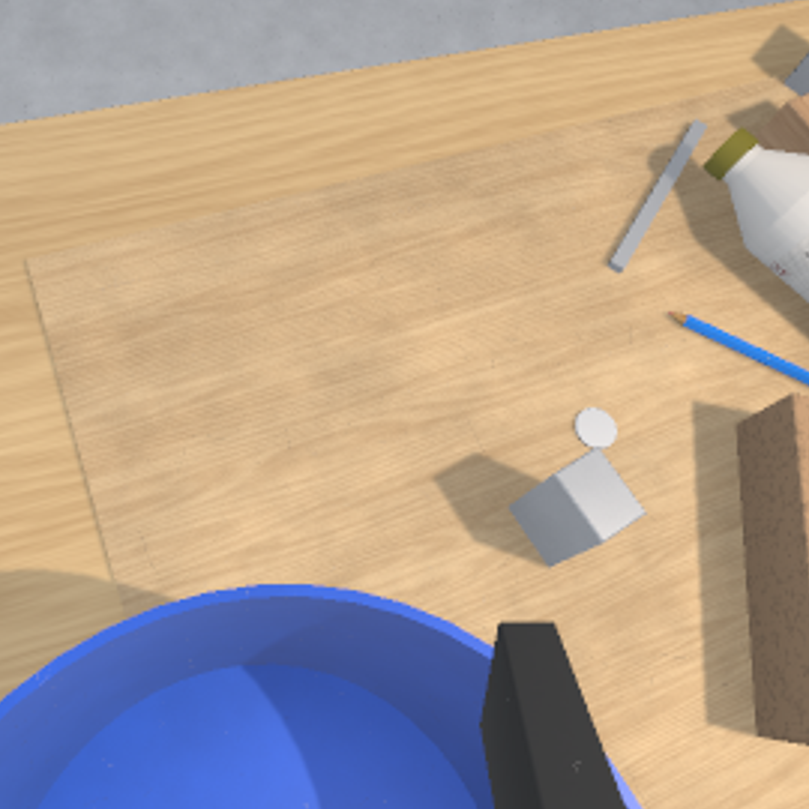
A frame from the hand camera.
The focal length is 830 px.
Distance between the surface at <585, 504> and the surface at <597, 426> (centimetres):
9.2
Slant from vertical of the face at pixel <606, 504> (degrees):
90
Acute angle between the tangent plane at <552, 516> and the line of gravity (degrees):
0
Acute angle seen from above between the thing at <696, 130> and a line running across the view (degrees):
59
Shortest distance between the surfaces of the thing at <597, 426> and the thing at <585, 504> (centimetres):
3.1
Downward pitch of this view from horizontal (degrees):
66
